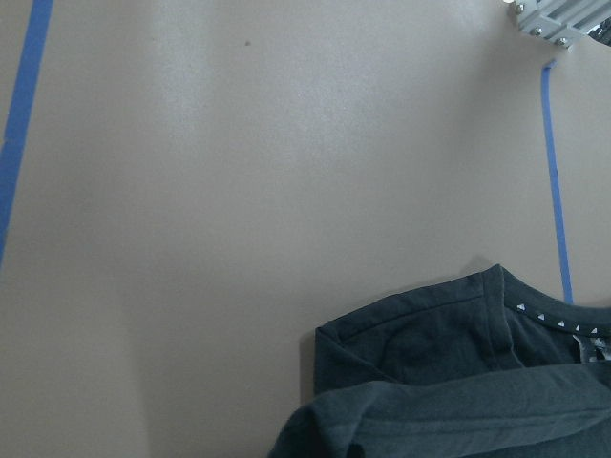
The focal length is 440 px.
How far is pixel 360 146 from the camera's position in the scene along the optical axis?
315 mm

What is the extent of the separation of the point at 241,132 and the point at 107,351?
0.149 meters

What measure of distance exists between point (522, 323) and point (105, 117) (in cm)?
31.8

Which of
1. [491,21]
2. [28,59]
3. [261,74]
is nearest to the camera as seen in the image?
[28,59]

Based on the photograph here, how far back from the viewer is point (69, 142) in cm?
24.2

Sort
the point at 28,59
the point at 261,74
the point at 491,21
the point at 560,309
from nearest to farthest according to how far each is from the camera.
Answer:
the point at 28,59 < the point at 261,74 < the point at 560,309 < the point at 491,21

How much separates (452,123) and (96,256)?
0.901 feet

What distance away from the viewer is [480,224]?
0.343 meters

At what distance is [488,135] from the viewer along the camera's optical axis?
1.202ft

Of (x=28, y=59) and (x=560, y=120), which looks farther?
(x=560, y=120)

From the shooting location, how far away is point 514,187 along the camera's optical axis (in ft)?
1.199

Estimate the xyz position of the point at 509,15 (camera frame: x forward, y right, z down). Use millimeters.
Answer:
(403, 185, -197)

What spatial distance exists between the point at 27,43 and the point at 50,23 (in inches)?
0.72

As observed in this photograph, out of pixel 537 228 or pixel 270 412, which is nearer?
pixel 270 412

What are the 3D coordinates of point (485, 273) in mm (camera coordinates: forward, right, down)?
(324, 131, 30)

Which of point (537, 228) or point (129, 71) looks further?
point (537, 228)

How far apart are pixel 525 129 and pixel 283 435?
0.324 metres

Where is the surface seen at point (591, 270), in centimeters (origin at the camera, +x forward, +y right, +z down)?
(37.9, 24.4, 3.3)

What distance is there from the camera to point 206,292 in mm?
253

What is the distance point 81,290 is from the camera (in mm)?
229

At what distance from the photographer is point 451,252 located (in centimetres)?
32.6

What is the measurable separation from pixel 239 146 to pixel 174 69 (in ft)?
0.201

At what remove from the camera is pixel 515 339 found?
0.326m
